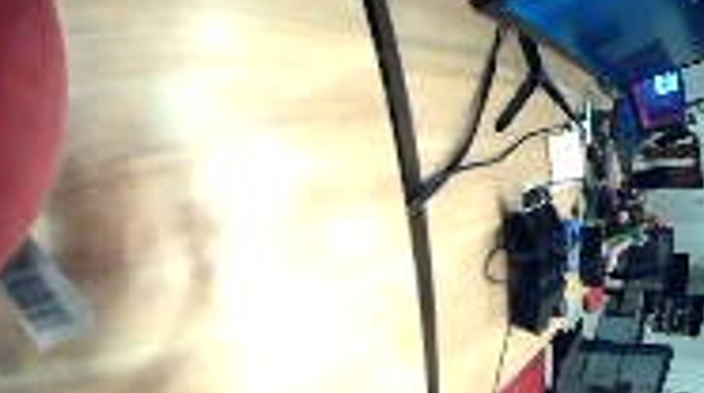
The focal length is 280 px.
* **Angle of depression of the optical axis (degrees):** 58°
